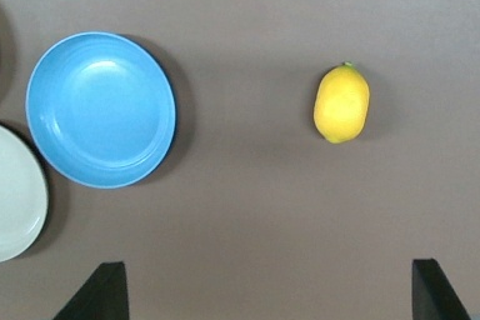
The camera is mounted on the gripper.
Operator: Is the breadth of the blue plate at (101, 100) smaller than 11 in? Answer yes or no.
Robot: yes
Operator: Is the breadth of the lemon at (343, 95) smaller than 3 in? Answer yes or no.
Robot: yes
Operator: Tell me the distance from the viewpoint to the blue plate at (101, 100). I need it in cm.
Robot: 61.2 cm
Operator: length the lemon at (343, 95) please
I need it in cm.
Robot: 9.0 cm
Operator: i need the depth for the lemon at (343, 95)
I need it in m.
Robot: 0.513 m
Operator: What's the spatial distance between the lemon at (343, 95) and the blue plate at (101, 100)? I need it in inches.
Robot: 12.3 in
